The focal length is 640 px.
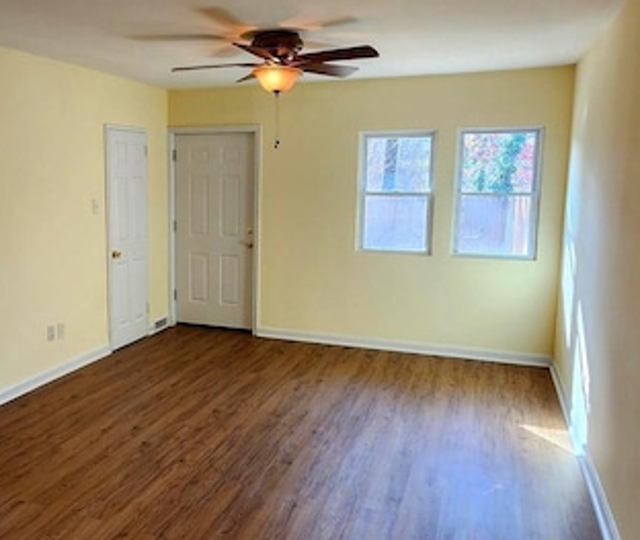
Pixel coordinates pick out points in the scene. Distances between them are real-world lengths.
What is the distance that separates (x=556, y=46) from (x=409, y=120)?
4.65 ft

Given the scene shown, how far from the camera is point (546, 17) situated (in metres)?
3.74

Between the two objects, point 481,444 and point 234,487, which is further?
point 481,444

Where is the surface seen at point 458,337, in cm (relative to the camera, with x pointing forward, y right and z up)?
(592, 115, -60)

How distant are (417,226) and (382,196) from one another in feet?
1.35

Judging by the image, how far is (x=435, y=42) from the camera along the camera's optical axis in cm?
426

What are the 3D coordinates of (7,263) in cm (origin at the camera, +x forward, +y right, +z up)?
(409, -216, 4)

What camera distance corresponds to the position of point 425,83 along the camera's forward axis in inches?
224

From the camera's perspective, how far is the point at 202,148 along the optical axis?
6.27 meters

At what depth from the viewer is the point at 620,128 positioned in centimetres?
340

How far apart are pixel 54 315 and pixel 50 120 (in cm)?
147

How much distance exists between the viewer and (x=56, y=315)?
4656mm

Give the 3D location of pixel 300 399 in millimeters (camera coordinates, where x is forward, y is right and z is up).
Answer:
(4647, -169, -938)

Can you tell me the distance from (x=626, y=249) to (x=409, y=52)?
2.17 metres

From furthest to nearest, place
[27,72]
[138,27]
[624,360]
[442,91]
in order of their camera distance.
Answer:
[442,91] → [27,72] → [138,27] → [624,360]

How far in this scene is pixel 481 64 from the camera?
5.21m

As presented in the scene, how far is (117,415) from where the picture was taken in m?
4.07

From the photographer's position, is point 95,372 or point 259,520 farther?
point 95,372

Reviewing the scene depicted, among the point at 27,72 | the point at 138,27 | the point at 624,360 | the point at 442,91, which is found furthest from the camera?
the point at 442,91

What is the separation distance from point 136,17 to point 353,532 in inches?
110

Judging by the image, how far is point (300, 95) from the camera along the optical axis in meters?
5.96

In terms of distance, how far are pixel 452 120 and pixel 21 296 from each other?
3785 mm

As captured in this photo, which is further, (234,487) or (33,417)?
(33,417)
